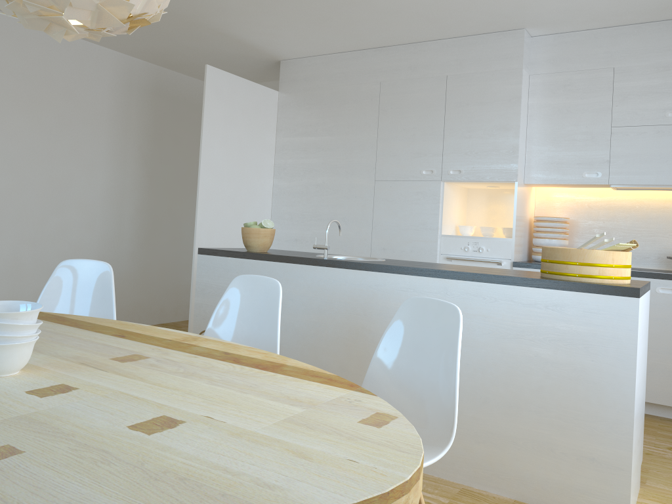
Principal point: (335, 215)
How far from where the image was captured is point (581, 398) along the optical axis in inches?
93.2

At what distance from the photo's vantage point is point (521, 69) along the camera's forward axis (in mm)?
4361

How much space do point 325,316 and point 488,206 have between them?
2495 mm

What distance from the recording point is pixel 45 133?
5.03 m

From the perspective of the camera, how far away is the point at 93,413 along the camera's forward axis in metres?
1.12

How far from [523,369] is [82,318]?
1.80m

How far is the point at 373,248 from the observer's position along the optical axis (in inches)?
195

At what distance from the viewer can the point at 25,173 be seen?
489 centimetres

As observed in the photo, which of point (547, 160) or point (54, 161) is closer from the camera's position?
point (547, 160)

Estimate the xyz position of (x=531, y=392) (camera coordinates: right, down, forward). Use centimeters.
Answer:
(83, 75, 247)

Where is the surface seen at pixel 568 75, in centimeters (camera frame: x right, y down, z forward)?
(175, -105, 437)

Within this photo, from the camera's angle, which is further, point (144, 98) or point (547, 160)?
point (144, 98)

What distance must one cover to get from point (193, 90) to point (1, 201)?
7.98 ft

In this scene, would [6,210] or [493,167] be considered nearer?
[493,167]

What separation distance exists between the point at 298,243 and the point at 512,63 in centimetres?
239

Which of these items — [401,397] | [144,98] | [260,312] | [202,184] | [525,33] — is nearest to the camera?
[401,397]

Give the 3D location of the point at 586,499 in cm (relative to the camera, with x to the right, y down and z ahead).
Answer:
(101, 114, 234)

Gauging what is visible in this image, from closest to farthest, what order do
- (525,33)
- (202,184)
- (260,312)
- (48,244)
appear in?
1. (260,312)
2. (525,33)
3. (202,184)
4. (48,244)

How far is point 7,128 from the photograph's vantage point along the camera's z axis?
15.6 feet

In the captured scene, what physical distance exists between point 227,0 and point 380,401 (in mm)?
3567

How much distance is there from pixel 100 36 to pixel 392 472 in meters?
1.39

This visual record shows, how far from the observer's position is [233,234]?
5.10 metres

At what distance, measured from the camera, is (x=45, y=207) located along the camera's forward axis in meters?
5.05
